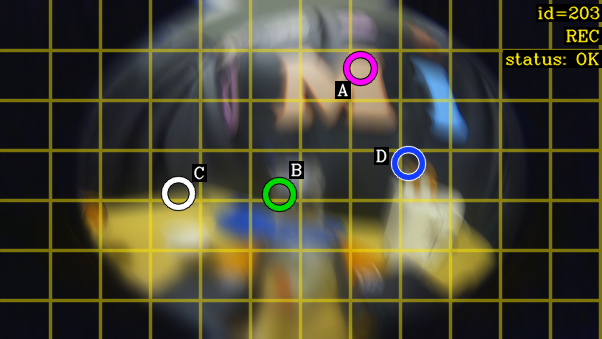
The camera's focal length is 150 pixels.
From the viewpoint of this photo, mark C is sixty-nine centimetres away.
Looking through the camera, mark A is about thirty-five centimetres away.
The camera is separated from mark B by eleven centimetres.
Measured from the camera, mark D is thirty-seven centimetres away.
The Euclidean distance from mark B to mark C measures ninety-four centimetres.
